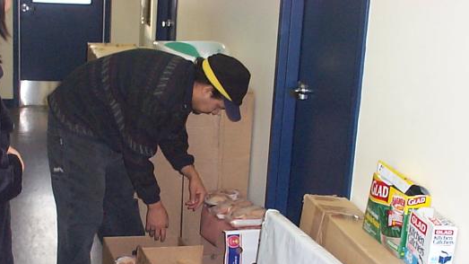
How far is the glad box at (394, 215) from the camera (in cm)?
226.6
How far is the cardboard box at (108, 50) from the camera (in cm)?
521.5
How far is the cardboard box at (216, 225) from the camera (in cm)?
364.5
